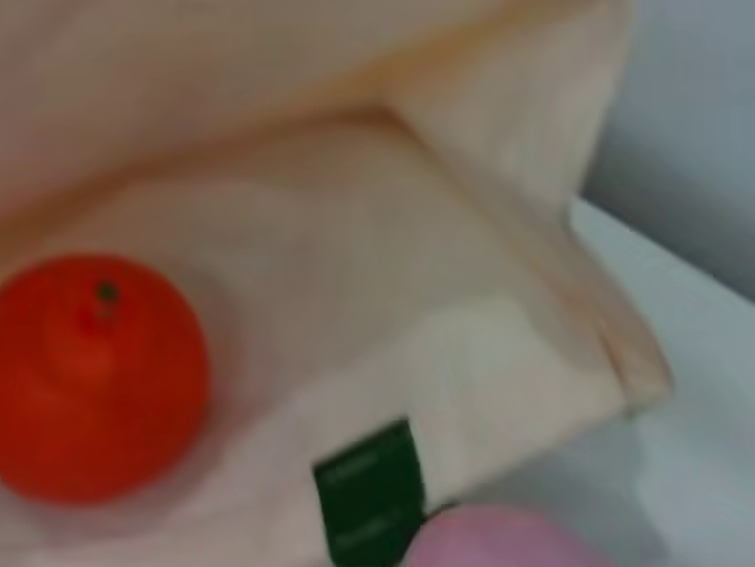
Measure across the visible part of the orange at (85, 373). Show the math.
True span ≈ 7.8 cm
Opposite edges: (85, 257), (85, 503)
Span in the image = 503 - 257 = 246 px
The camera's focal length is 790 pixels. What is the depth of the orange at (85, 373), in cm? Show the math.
Distance = focal length * true span / span in the image = 790 * 7.8 / 246 = 25.0 cm
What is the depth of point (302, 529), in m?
0.25
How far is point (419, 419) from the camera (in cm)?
25.4
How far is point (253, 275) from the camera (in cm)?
32.0
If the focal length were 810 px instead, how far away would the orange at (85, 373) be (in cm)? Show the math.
Distance = focal length * true span / span in the image = 810 * 7.8 / 246 = 25.7 cm
